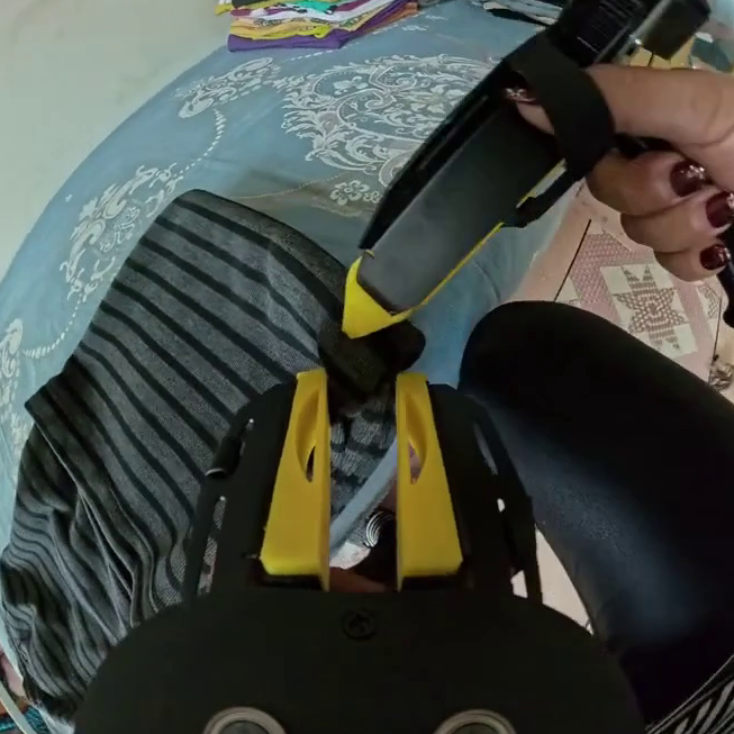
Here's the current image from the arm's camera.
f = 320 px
depth at the surface at [375, 433]	22.8 centimetres
more remote of the surface at [477, 266] and the surface at [634, 478]	The surface at [477, 266]
the surface at [288, 174] depth value	40.1 centimetres
the surface at [323, 288] or the surface at [591, 491] nearer camera	The surface at [591, 491]
straight-line distance the surface at [634, 478] to the surface at [375, 433]	17.8 centimetres
